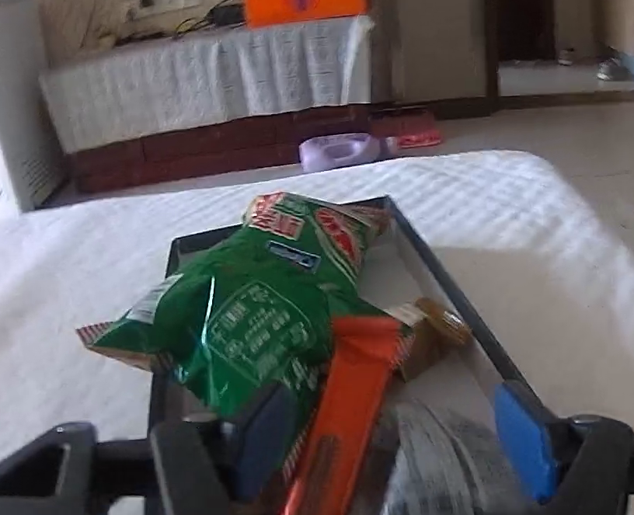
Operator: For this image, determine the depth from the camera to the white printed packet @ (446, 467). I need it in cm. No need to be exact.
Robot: Roughly 21 centimeters
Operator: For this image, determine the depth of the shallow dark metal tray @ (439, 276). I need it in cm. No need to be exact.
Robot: Roughly 34 centimeters
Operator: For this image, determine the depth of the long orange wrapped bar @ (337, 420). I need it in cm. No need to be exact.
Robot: Roughly 23 centimeters
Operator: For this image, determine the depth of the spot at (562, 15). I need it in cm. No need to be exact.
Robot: Roughly 326 centimeters
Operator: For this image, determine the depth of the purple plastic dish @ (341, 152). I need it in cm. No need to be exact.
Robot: Roughly 192 centimeters
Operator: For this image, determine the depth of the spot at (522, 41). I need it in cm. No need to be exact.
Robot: Roughly 337 centimeters
